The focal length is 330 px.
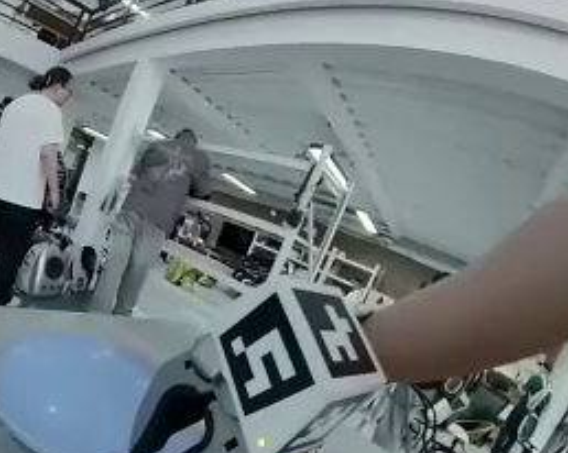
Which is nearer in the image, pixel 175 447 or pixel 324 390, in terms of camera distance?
pixel 324 390

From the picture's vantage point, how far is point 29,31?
367.8 cm

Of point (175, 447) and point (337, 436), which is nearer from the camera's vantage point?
point (175, 447)

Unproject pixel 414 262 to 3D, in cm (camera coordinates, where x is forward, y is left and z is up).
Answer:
(540.3, -206.3, -51.1)

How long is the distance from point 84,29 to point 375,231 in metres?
5.41

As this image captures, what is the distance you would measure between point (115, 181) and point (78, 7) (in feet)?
11.09

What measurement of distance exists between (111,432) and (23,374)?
11.9cm

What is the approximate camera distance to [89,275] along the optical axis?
100.44 inches

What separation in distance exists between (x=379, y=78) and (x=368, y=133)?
1.01 m

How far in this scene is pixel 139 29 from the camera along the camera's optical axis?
3033 millimetres

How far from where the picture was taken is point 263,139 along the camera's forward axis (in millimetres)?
5117

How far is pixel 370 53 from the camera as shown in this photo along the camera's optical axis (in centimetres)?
208.8

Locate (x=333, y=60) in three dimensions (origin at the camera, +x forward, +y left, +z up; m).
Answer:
(2.297, -0.371, 1.111)

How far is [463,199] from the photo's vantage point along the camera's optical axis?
13.317 feet

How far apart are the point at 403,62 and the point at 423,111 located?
946mm

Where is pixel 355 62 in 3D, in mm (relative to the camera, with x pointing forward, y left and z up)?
(2242, -502, 1066)

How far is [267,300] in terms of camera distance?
0.18m

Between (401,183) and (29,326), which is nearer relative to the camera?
(29,326)

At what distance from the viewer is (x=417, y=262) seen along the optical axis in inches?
211.95

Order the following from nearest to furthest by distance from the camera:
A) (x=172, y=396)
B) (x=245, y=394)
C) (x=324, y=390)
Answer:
(x=324, y=390)
(x=245, y=394)
(x=172, y=396)

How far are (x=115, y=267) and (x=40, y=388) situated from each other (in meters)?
1.91

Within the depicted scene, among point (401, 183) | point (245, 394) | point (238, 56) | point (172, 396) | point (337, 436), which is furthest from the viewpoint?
point (401, 183)

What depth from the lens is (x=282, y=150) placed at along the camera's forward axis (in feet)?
17.25
